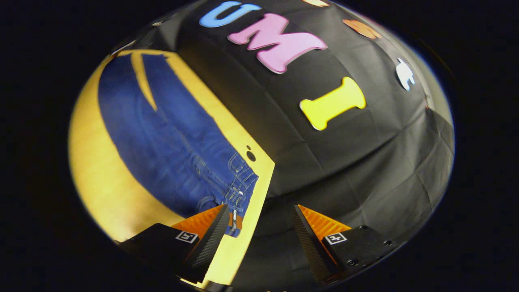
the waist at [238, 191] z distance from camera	0.364 metres.
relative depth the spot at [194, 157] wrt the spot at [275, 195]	-0.544 metres.
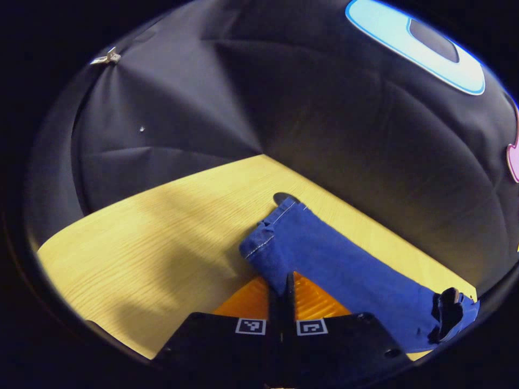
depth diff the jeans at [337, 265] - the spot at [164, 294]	0.075 metres.
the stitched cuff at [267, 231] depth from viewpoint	0.183 metres.
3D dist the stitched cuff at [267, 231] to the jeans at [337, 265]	0.099 metres.
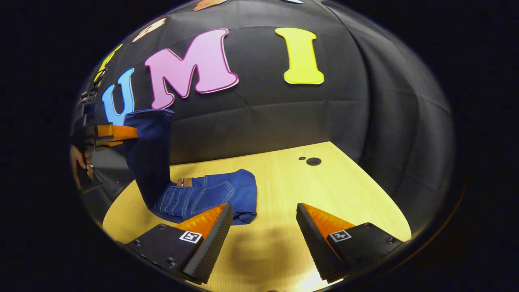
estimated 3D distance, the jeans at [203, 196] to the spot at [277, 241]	0.224 metres.
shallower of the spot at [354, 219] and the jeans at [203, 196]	The spot at [354, 219].
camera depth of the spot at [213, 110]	0.394 metres.
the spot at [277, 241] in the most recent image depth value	0.187 metres.
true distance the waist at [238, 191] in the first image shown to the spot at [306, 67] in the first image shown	0.553 metres.
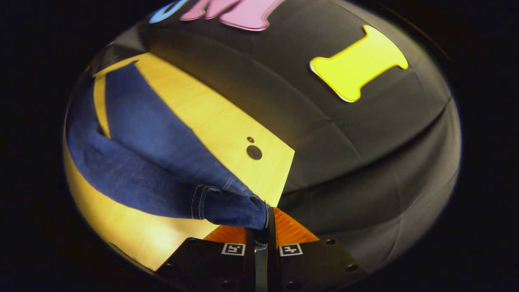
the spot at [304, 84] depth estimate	0.333 metres.
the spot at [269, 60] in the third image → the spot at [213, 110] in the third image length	0.262 metres.
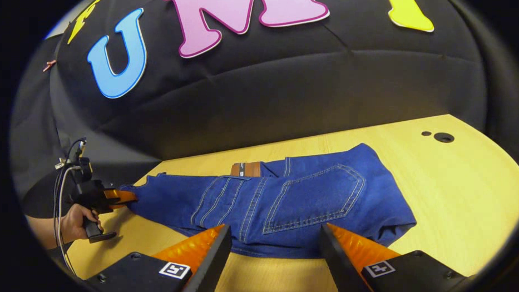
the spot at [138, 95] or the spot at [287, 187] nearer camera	The spot at [287, 187].
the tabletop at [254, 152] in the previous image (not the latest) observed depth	0.426 metres.
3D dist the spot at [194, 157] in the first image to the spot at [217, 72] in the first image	0.447 metres.
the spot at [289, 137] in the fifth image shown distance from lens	0.447 metres.
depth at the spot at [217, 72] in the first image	0.463 metres.
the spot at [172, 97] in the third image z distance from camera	0.341 metres.
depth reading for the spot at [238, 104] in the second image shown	0.330 metres.
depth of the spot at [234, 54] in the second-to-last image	0.303 metres.
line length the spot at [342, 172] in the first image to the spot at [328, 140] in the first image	0.251 metres.
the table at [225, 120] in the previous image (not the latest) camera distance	0.420 metres.
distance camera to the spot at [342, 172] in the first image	0.615 metres.
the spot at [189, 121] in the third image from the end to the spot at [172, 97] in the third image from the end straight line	0.123 metres.
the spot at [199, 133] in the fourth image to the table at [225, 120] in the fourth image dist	0.113 metres.
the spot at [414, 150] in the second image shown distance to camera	0.188 metres.
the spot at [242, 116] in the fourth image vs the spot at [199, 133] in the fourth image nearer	The spot at [199, 133] in the fourth image.
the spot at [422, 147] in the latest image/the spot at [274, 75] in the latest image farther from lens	The spot at [274, 75] in the latest image.
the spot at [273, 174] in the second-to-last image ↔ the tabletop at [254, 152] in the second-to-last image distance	0.100 metres.
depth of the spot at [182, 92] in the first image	0.377 metres.
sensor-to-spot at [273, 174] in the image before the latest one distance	0.426 metres.
